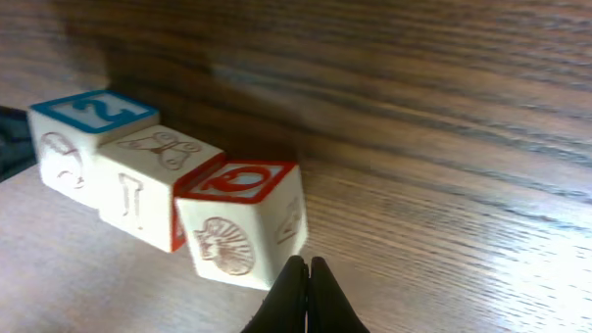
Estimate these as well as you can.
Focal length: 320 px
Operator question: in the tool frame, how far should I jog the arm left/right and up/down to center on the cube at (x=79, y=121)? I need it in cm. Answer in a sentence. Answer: Move the gripper 7.5 cm to the left and 3.8 cm up.
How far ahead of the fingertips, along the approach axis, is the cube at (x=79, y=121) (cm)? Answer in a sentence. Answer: The forward distance from the fingertips along the approach axis to the cube at (x=79, y=121) is 2.8 cm.
